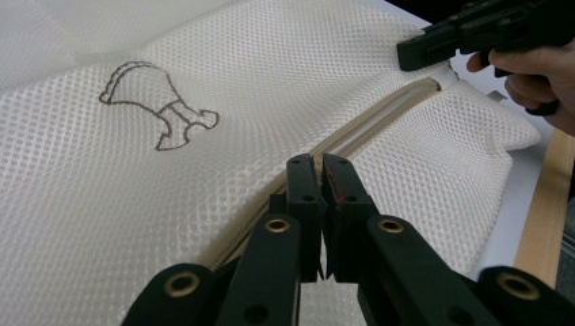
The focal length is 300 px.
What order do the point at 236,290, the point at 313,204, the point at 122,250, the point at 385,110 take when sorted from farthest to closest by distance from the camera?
the point at 385,110
the point at 122,250
the point at 313,204
the point at 236,290

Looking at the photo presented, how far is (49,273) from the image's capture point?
0.445 ft

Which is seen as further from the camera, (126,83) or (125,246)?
(126,83)

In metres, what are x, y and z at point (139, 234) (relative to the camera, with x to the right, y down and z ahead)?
(-0.070, 0.033, 0.138)

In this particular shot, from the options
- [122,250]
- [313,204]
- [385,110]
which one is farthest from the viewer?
[385,110]

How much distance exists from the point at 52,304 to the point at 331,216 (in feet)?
0.407

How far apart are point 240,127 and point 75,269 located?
121mm

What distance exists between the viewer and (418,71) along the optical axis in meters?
0.227

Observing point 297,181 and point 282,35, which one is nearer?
point 297,181

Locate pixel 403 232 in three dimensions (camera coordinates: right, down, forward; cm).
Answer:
(2.8, 1.7, 7.0)

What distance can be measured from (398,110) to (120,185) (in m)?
0.182

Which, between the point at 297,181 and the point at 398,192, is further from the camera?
the point at 398,192

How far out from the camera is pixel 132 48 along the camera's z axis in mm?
255

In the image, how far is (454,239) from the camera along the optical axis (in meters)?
0.161

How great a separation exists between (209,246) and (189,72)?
0.171m

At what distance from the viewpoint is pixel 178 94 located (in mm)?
218

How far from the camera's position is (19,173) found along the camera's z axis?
0.537 feet

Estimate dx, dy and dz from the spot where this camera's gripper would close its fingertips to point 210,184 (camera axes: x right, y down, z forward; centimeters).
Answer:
(-4.6, 0.3, 2.7)

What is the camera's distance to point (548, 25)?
18.5 centimetres

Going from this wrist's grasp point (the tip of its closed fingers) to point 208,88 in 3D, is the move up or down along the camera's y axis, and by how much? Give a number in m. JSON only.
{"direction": "up", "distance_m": 0.065}

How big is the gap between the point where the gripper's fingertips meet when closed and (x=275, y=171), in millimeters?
29

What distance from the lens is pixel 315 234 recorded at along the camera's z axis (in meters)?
0.079

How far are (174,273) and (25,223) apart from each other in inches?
5.54

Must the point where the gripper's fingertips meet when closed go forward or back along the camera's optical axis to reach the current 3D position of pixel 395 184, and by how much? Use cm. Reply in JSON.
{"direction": "forward", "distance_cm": 5.1}

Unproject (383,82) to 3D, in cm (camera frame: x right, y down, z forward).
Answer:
(7.1, -6.0, 21.8)

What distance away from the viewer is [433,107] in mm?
209

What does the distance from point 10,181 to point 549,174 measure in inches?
16.24
